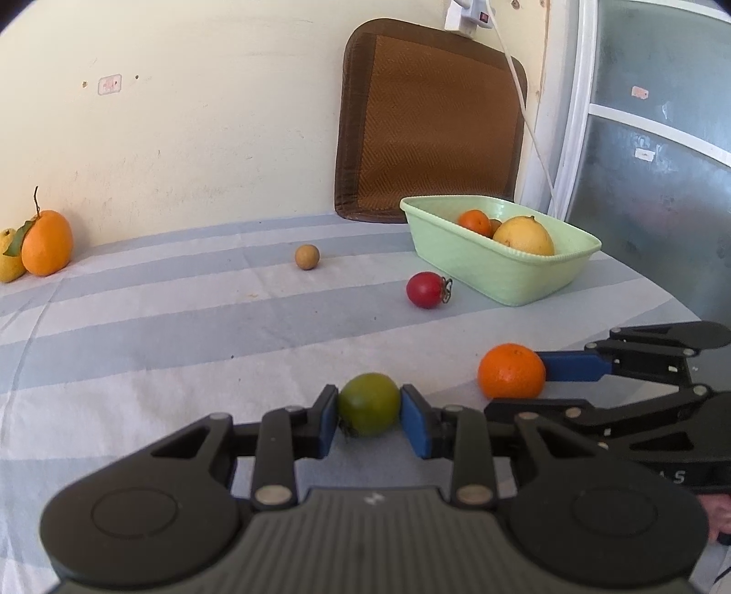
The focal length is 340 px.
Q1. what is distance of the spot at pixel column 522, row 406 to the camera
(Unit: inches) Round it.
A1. 6 in

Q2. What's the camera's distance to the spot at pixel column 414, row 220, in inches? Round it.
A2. 12 in

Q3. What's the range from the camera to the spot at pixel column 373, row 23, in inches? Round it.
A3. 13 in

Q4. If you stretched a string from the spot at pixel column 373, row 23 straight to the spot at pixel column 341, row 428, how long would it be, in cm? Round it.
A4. 49 cm

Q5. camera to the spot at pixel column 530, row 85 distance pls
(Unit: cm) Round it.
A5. 53 cm

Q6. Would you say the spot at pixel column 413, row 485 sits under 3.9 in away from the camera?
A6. no

